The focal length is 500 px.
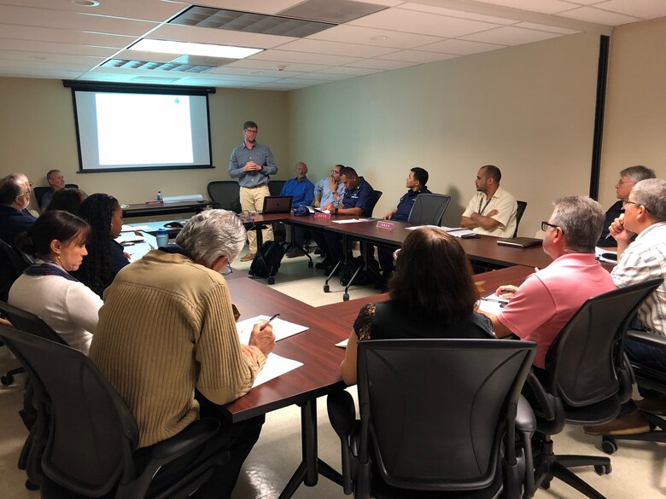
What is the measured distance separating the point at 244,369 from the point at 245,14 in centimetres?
297

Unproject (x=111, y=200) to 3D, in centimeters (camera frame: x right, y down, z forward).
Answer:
(-111, -25, 250)

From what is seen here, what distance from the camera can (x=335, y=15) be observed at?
3.68 m

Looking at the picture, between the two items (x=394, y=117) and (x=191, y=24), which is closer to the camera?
(x=191, y=24)

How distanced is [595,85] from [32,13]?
4419 millimetres

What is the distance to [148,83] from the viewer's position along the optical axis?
23.3 ft

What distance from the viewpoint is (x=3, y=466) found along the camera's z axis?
7.47ft

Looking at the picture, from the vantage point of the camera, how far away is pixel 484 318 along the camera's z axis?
57.7 inches

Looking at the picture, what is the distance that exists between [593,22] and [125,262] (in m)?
4.01

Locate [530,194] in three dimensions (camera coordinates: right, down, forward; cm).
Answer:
(199, -56, 504)

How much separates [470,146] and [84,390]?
16.5ft

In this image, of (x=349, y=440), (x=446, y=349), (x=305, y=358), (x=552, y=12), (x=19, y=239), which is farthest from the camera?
(x=552, y=12)

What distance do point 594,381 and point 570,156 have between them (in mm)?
3357

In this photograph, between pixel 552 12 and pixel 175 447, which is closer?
pixel 175 447

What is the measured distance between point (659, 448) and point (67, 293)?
267 cm

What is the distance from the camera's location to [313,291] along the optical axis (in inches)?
200

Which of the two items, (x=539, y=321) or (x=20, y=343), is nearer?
(x=20, y=343)

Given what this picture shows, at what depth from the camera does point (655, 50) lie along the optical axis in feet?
13.0

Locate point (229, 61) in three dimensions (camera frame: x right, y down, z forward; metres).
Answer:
(-1.14, -2.06, 5.50)

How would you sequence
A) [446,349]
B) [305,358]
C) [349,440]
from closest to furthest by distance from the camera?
[446,349] < [349,440] < [305,358]

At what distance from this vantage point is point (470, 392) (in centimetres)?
131

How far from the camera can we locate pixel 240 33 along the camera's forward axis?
416cm

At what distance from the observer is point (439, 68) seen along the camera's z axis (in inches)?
227
